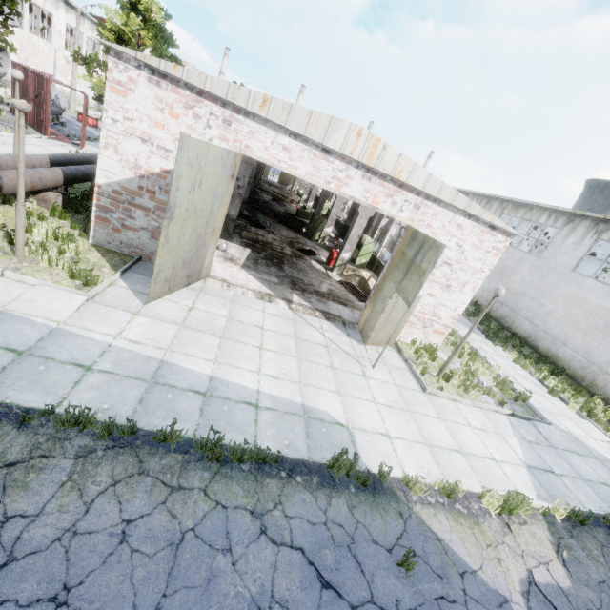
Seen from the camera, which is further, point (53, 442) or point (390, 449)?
point (390, 449)

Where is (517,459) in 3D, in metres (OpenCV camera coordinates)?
(5.39, 3.94, 7.76)

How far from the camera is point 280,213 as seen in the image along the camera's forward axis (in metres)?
26.6

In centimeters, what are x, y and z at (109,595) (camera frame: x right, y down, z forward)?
(-194, 288, 302)

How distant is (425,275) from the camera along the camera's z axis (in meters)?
7.71

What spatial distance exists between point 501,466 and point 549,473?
66.8 inches

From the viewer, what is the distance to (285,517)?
4332 millimetres

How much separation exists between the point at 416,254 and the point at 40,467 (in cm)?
874

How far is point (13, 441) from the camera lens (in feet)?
12.7

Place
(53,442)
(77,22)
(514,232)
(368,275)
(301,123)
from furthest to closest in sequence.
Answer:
1. (77,22)
2. (368,275)
3. (514,232)
4. (301,123)
5. (53,442)

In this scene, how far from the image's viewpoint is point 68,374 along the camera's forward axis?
16.4 feet

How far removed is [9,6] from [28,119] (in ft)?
53.9

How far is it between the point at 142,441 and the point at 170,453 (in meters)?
0.44

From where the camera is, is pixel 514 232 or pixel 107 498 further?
pixel 514 232

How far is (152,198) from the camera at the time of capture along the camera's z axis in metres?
8.74

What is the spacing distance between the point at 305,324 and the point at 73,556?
24.2 ft

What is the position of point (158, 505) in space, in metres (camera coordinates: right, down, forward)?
(-1.85, 2.54, 3.86)

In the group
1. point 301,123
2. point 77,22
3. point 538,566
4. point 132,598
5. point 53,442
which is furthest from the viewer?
point 77,22

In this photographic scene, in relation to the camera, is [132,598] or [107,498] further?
[107,498]

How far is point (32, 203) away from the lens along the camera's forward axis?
9969 mm

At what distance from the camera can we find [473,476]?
6594mm

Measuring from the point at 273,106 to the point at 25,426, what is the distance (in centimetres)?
821

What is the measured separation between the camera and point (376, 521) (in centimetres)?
480
